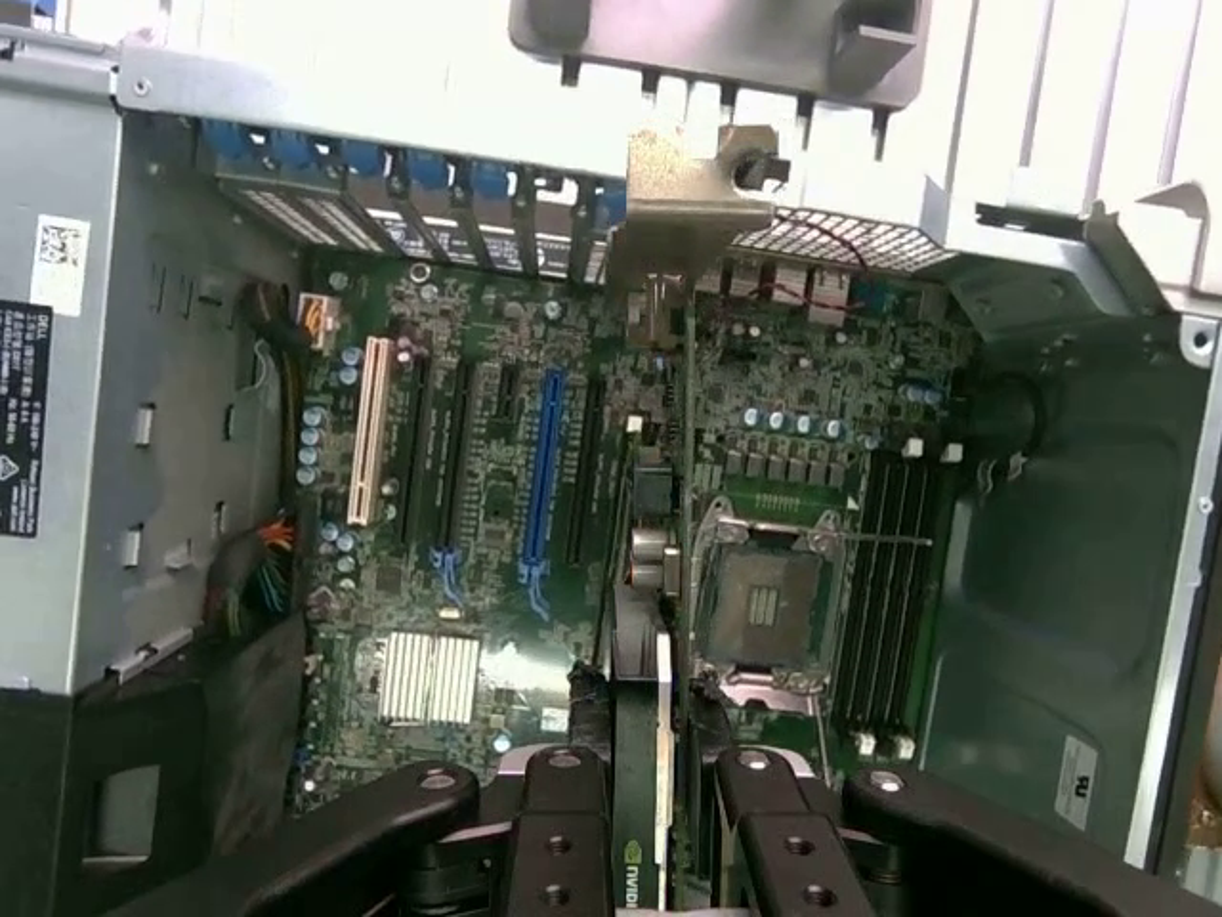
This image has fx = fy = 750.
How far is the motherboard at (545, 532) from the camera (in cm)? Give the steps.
Actual size ≈ 30.8 cm
Endpoints: (298, 530), (938, 536)
Size in pixels = √((938 − 298)² + (536 − 530)²) = 640 px
Depth = focal length × actual size / size in pixels = 750 × 30.8 / 640 = 36.1 cm
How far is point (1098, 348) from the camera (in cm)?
27.7
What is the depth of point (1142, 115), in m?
0.40
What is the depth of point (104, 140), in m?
0.20
